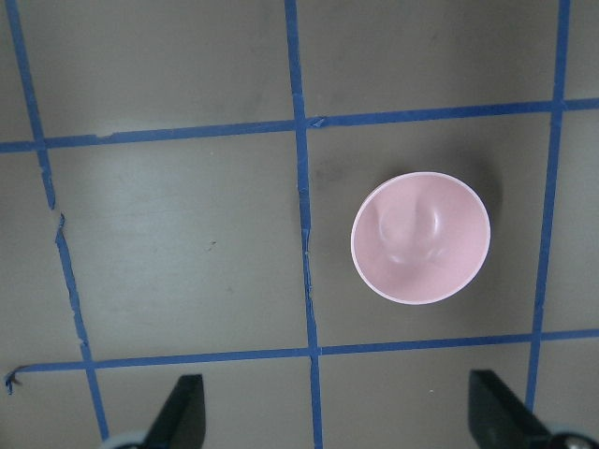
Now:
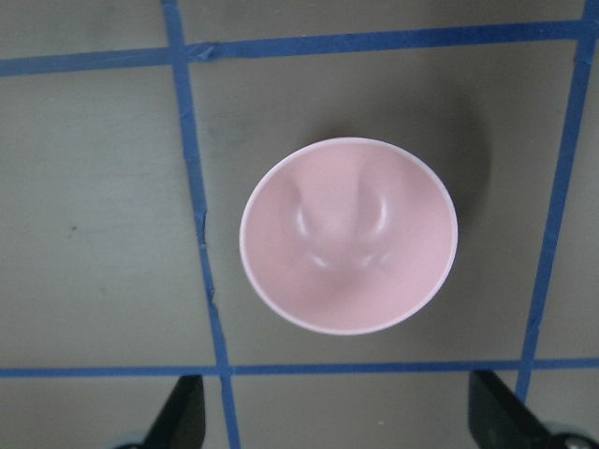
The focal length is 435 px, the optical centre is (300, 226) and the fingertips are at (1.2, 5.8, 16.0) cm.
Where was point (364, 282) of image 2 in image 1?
[423, 272]
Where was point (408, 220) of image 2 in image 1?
[454, 227]
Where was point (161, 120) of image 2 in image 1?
[284, 166]
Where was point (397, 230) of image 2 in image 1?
[445, 234]
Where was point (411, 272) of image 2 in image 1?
[457, 262]
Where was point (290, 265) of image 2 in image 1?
[373, 261]
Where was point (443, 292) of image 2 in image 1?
[479, 276]
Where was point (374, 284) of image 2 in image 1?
[431, 272]
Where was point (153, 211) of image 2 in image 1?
[272, 229]
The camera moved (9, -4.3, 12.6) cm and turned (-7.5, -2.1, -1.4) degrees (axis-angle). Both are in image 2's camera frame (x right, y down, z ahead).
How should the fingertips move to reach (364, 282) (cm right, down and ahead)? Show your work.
Same point in image 1: (423, 272)
Lens distortion: small
With the camera's turn undone = (423, 272) rotated by (7.5, 2.1, 1.4) degrees = (439, 218)
Shift in x = 439 − 364 = 75 px
Pixels from centre = 439 − 300 = 139 px
Depth = (focal length × move right − pixels from centre × move ahead) ÷ shift = (435 × 9 − 139 × 12.6) ÷ 75 = (3915 − 1751.4) ÷ 75 = 2163.6 ÷ 75 = 28.8 cm
Right of the camera = (x − centre x) × depth ÷ focal length = (364 − 300) × 28.8 ÷ 435 = 4.2 cm
Down from the camera = (y − centre y) × depth ÷ focal length = (282 − 226) × 28.8 ÷ 435 = 3.7 cm
From the fingertips = (right, down, depth) − fingertips = (4.2, 3.7, 28.8) − (1.2, 5.8, 16.0) = (3.0, -2.1, 12.8) cm
Between the fingers? no
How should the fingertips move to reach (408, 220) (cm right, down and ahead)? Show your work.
Same point in image 1: (454, 227)
Lens distortion: small
With the camera's turn undone = (454, 227) rotated by (7.5, 2.1, 1.4) degrees = (474, 173)
Shift in x = 474 − 408 = 66 px
Pixels from centre = 474 − 300 = 174 px
Depth = (focal length × move right − pixels from centre × move ahead) ÷ shift = (435 × 9 − 174 × 12.6) ÷ 66 = (3915 − 2192.4) ÷ 66 = 1722.6 ÷ 66 = 26.1 cm
Right of the camera = (x − centre x) × depth ÷ focal length = (408 − 300) × 26.1 ÷ 435 = 6.5 cm
Down from the camera = (y − centre y) × depth ÷ focal length = (220 − 226) × 26.1 ÷ 435 = -0.4 cm
From the fingertips = (right, down, depth) − fingertips = (6.5, -0.4, 26.1) − (1.2, 5.8, 16.0) = (5.3, -6.2, 10.1) cm
Between the fingers? no
